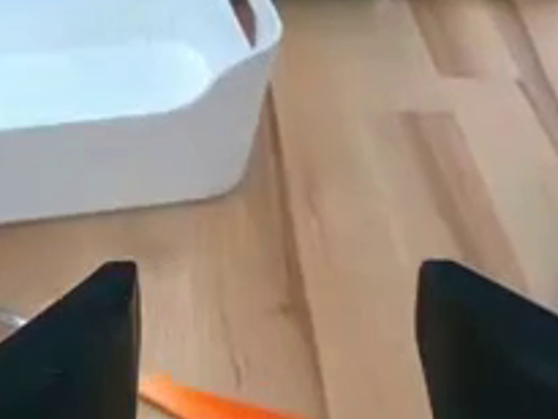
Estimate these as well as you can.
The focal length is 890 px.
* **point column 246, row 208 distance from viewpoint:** 39 centimeters
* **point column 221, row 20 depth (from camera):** 43 centimeters
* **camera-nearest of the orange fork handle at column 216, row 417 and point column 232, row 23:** the orange fork handle at column 216, row 417
